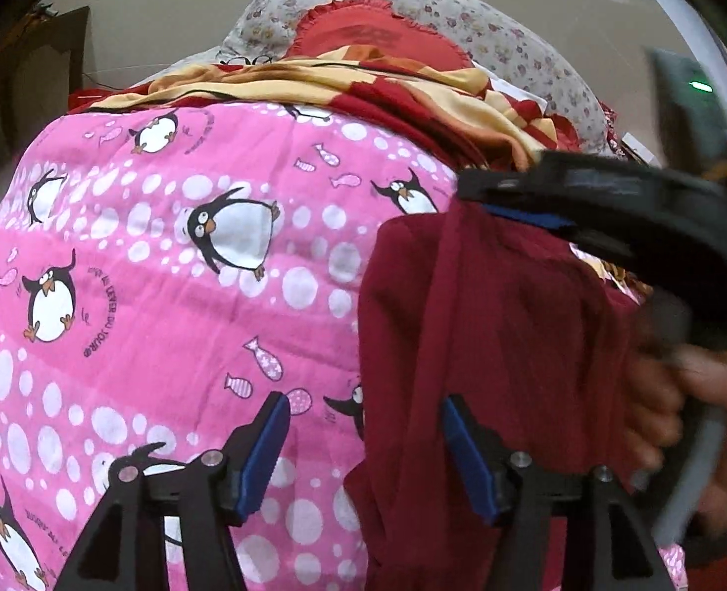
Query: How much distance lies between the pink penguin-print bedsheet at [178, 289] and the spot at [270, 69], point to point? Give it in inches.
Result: Best guess: 8.8 inches.
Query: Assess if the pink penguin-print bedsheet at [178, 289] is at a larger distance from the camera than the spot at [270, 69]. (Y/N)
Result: N
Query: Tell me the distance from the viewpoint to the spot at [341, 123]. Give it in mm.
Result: About 204 millimeters.
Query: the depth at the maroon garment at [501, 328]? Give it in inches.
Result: Looks like 5.4 inches.
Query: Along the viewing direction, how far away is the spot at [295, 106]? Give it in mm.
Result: About 198 millimeters.
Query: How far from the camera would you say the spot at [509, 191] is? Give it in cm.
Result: It's about 11.9 centimeters away.
